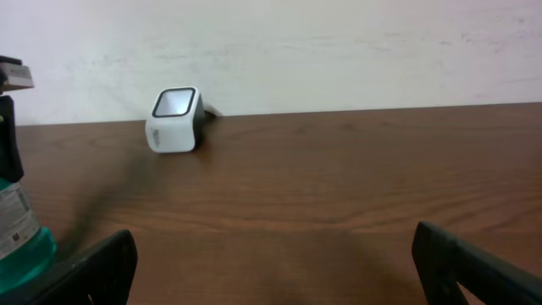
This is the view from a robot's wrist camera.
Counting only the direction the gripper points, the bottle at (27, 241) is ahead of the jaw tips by 13.6 cm.
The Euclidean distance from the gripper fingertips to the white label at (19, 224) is 29.9 cm.
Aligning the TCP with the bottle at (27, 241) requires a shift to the left.
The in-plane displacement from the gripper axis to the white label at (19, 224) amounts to 24.3 cm left and 10.4 cm down.
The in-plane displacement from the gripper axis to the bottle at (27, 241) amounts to 24.2 cm left and 12.4 cm down.
